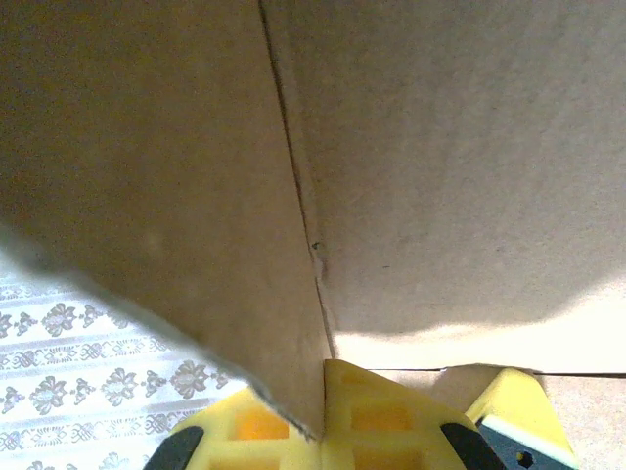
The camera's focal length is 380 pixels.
Prompt: Depth estimate for the spot at pixel <52, 423>, please. Report lengths in cm. Just the number.
Response: 69.6

Prompt: Depth reading at the spot at pixel <3, 306>, in cm? Just the number.
Response: 78.5

Prompt: The spot at pixel <31, 306> — depth, in cm? Just the number.
Response: 78.1

Prompt: Length of the straight line joining the spot at pixel <38, 434> and the spot at pixel <125, 400>, in cm? Just the number.
Response: 16.5

Prompt: the depth at the spot at pixel <38, 434>, in cm? Just the number.
Response: 69.1

Prompt: The spot at pixel <59, 361> is how far from the camera, in cm? Just the number.
Response: 73.7

Prompt: How far is the spot at pixel <85, 373> from me, looking through this camera, in cm? Just the number.
Response: 72.5

Prompt: What is the true 3D distance from the spot at pixel <31, 306> to the spot at pixel <59, 361>, in cm? Just the number.
Response: 13.8

